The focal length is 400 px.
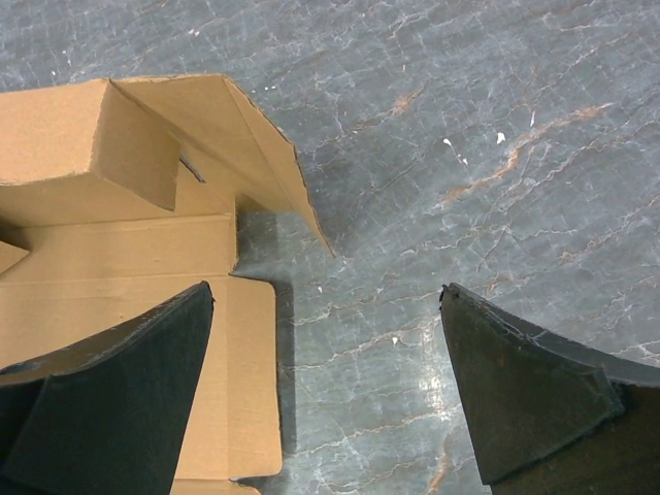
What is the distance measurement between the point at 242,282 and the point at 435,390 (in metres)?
0.195

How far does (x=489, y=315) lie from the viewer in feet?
0.363

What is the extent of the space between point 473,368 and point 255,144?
0.209m

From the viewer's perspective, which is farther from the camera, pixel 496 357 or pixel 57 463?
pixel 496 357

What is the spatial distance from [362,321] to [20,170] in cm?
26.3

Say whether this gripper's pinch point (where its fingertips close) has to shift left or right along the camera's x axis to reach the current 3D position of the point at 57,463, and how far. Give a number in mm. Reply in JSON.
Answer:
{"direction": "left", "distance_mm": 44}

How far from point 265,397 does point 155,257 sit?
0.171 meters

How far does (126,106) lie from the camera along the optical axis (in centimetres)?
22.5

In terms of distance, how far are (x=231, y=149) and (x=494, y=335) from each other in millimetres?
227

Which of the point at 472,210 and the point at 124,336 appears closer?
the point at 124,336

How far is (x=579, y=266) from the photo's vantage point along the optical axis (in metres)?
0.339

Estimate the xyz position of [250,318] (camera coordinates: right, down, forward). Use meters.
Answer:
(-0.073, 0.063, 0.367)

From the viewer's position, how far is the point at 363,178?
0.375 meters

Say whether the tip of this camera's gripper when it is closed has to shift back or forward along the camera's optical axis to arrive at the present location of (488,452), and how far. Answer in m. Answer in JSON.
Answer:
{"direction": "back", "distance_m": 0.043}

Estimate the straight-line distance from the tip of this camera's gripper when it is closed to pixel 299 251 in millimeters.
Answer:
226

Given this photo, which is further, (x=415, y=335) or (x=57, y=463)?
(x=415, y=335)

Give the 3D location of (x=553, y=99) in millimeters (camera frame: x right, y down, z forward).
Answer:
(204, -136, 363)

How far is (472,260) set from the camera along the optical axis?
1.154 ft

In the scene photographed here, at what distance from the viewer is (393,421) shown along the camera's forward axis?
13.40 inches

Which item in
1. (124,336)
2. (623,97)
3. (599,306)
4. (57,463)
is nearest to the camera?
(57,463)

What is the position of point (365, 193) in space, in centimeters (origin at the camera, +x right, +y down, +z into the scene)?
(3.3, -5.1, 37.3)

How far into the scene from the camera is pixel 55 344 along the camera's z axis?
0.391 m

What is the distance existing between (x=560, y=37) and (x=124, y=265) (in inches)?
18.44

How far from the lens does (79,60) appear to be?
1.433ft

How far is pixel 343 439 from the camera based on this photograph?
0.343m

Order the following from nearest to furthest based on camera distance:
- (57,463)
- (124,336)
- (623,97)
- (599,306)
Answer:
(57,463) → (124,336) → (599,306) → (623,97)

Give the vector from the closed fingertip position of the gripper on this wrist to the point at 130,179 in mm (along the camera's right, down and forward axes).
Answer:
(-110, -55, 75)
